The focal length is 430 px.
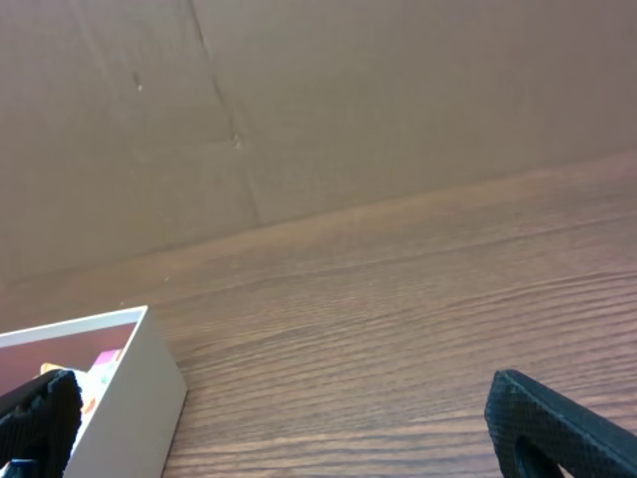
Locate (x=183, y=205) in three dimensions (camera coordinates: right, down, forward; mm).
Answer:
(-198, -50, 615)

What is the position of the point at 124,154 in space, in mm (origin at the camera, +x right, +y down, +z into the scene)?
(-271, -118, 576)

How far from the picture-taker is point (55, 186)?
1.941 ft

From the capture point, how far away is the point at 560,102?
57.3 cm

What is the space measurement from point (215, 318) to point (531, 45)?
492 millimetres

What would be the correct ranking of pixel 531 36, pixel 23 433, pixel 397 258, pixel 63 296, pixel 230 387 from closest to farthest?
pixel 23 433 < pixel 230 387 < pixel 397 258 < pixel 531 36 < pixel 63 296

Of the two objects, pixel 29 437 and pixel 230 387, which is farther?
pixel 230 387

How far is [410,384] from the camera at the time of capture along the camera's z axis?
328mm

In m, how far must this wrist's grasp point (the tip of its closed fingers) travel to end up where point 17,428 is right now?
0.05

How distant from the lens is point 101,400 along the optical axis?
0.25 metres

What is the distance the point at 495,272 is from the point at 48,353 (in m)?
0.41

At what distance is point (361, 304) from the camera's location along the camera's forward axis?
0.42 metres

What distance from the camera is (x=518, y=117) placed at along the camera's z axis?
1.898ft

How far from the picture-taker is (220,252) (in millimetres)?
591

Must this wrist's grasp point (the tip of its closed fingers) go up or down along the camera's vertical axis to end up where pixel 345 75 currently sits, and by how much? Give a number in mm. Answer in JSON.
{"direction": "up", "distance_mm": 240}

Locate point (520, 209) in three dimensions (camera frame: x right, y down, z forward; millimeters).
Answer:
(233, -35, 521)

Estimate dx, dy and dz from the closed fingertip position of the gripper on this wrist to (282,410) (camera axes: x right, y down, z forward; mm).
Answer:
(-19, 97, 234)

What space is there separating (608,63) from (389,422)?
519mm

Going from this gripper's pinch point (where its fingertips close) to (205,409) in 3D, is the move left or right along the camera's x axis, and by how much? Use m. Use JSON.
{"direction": "left", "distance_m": 0.083}

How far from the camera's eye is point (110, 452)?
9.67 inches

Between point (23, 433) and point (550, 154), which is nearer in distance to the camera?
point (23, 433)

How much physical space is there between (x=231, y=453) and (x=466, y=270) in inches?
10.86

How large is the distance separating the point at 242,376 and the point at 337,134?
1.131 feet

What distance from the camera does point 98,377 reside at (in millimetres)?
313

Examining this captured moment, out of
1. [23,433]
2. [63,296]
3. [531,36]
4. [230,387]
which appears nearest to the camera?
[23,433]

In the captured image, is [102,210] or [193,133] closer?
[193,133]

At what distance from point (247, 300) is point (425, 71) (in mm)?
356
